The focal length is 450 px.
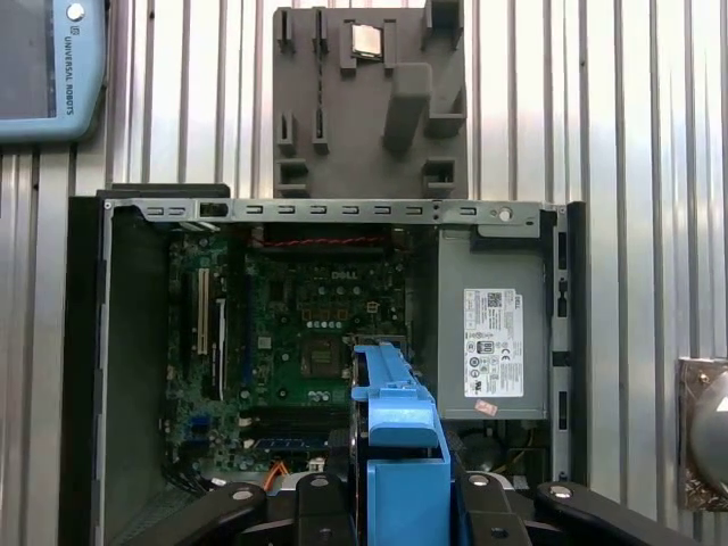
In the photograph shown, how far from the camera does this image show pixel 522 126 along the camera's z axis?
493 mm

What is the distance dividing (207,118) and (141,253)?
0.608 ft

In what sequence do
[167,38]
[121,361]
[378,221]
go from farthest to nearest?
[167,38], [121,361], [378,221]

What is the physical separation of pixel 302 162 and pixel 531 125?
10.10 inches

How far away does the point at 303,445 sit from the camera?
1.453ft

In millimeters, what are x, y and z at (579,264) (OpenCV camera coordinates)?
(152, -9, 313)

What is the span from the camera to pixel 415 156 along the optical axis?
48.2cm

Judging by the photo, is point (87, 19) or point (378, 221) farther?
point (87, 19)

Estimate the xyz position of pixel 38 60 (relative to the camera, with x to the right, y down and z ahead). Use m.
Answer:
(-0.331, -0.222, 0.457)

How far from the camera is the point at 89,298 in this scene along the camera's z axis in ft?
1.002

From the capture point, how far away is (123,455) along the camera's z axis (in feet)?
1.129

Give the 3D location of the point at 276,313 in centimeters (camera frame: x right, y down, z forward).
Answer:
(-8.6, 3.6, 46.2)

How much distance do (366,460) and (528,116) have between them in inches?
18.57

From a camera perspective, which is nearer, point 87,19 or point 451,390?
point 451,390

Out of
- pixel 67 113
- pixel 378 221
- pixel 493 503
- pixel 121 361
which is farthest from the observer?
pixel 67 113

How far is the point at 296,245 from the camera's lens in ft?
1.054

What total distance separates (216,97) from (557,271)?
0.394 metres

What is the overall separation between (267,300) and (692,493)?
49.1 centimetres

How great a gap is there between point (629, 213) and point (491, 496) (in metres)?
0.481

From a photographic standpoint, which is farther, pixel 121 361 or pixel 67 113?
pixel 67 113

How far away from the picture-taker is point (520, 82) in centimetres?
49.6

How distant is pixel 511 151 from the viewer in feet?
1.624

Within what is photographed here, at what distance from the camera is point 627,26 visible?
19.68 inches
